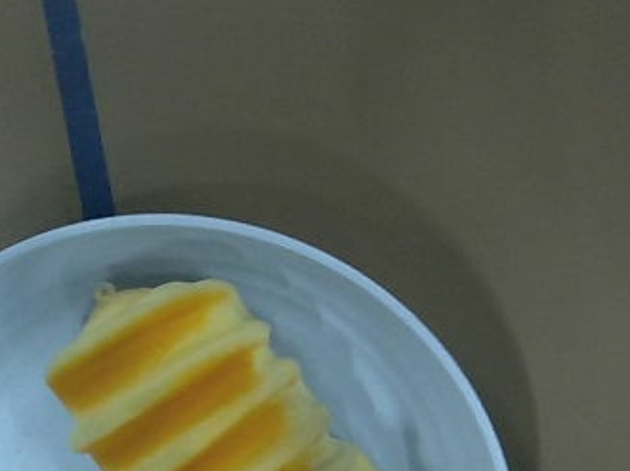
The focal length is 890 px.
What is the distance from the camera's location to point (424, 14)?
0.26m

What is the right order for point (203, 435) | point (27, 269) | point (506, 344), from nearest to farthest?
point (203, 435), point (27, 269), point (506, 344)

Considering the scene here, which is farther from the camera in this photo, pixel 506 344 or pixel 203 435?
pixel 506 344

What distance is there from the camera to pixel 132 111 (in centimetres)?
26.6

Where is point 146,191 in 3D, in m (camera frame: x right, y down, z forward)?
(-0.051, -0.013, 0.268)

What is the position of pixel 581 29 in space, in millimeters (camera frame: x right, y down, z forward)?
(74, -57, 259)

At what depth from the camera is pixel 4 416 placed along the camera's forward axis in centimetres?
27.2

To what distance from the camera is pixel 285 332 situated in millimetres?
267

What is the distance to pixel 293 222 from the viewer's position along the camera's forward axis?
268 mm

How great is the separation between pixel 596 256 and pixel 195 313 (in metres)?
0.12

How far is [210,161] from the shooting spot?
26.7cm

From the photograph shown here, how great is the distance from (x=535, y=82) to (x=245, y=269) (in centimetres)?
9.8

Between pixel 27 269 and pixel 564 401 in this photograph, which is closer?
pixel 27 269

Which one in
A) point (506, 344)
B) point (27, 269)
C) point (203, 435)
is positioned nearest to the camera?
point (203, 435)

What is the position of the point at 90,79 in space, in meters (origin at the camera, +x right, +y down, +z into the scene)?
(-0.066, -0.046, 0.266)

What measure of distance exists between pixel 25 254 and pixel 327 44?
0.341 ft

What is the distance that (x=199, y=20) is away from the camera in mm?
263

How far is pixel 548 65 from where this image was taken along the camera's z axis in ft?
0.85

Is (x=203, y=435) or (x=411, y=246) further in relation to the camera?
(x=411, y=246)

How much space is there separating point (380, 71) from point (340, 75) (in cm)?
1.2

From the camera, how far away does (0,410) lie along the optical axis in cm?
27.1

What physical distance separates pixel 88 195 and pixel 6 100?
37 mm

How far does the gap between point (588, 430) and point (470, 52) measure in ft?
0.39
